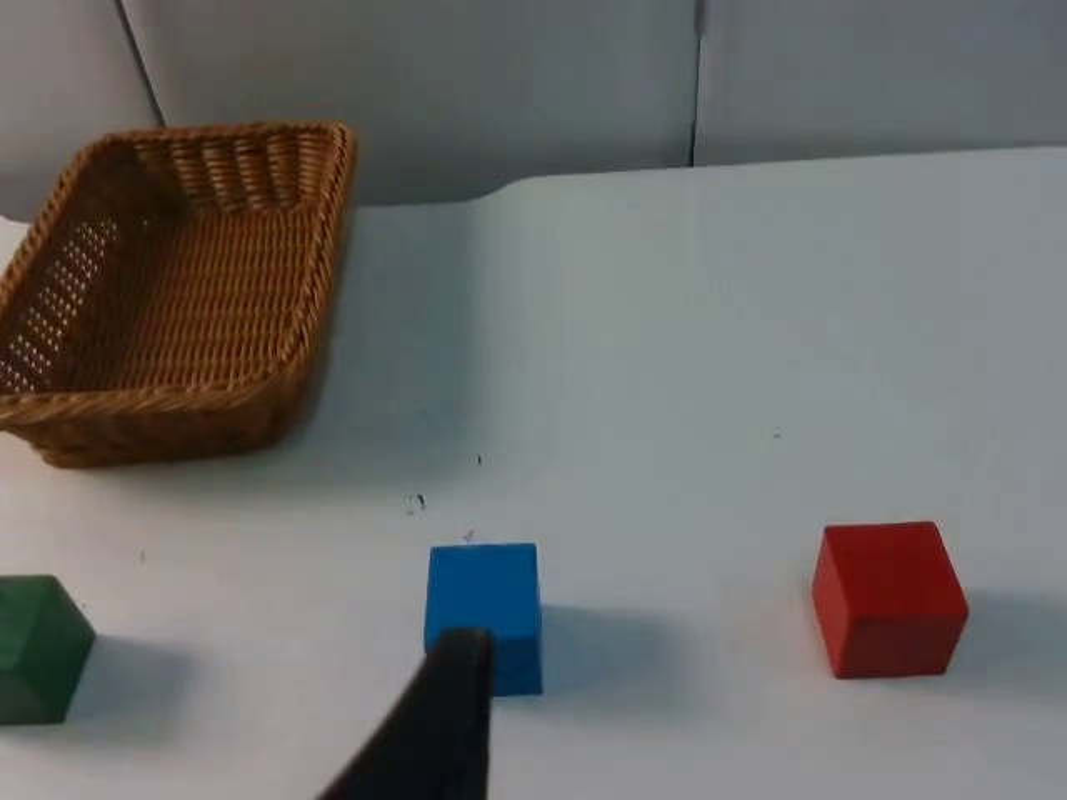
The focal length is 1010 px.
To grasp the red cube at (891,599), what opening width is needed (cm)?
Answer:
about 6.7 cm
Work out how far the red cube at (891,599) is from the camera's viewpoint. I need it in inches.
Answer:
about 16.8 in
